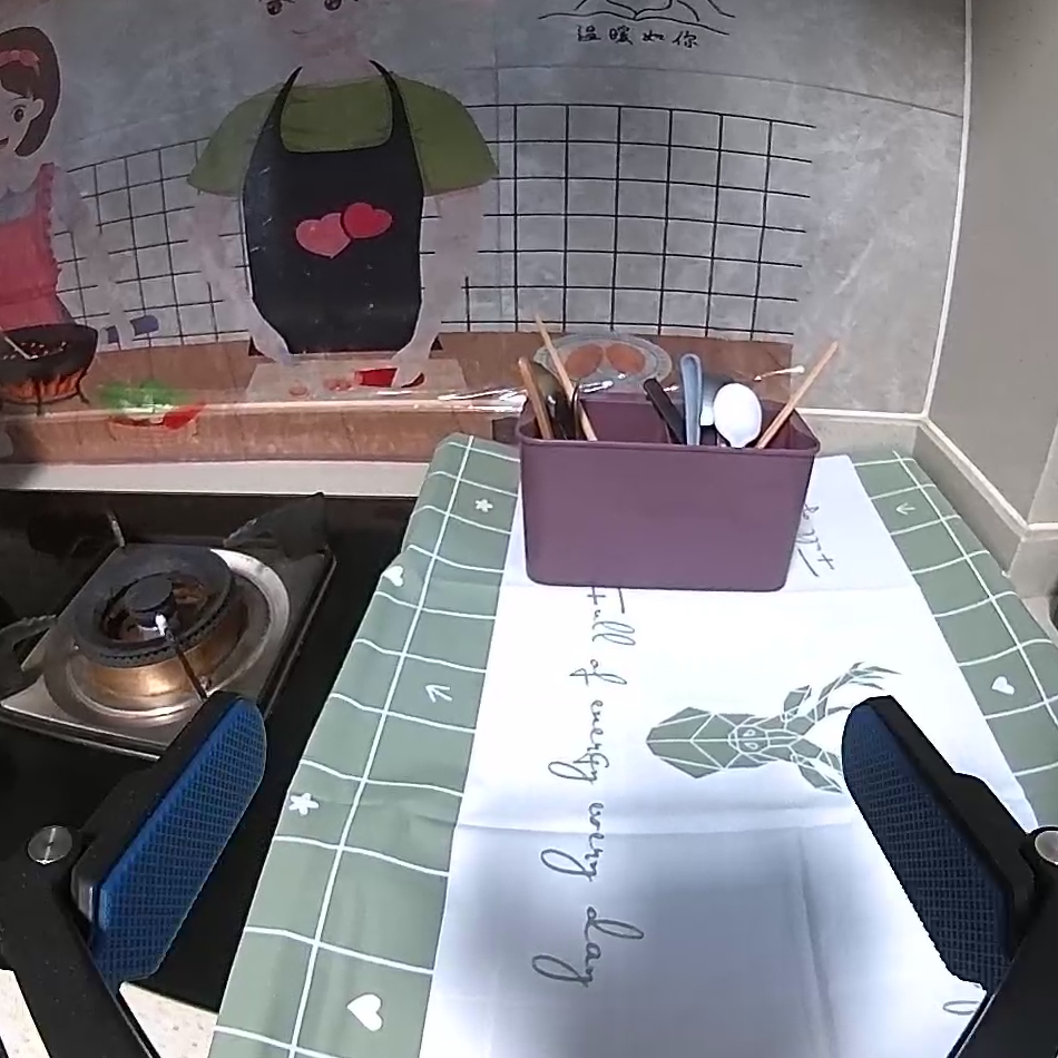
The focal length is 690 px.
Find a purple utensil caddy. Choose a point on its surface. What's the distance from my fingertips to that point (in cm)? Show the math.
Where the fingertips would meet: pixel (550, 673), depth ~ 13.1 cm
Purple utensil caddy: pixel (625, 508), depth ~ 42.9 cm
Forward = object depth - fingertip depth = 42.9 - 13.1 = 29.8 cm
Right of the fingertips ~ 4.7 cm
Down from the fingertips ~ -2.6 cm
Total distance = sqrt(forward**2 + right**2 + down**2) = sqrt(29.8**2 + 4.7**2 + (-2.6)**2) = 30.3 cm
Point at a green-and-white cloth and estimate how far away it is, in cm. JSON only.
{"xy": [581, 920], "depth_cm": 25.3}
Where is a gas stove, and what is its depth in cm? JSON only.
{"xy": [99, 628], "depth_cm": 35.9}
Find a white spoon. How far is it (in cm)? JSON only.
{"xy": [736, 408], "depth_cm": 45.3}
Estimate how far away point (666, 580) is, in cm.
45.3
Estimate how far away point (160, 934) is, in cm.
6.4
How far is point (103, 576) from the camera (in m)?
0.404
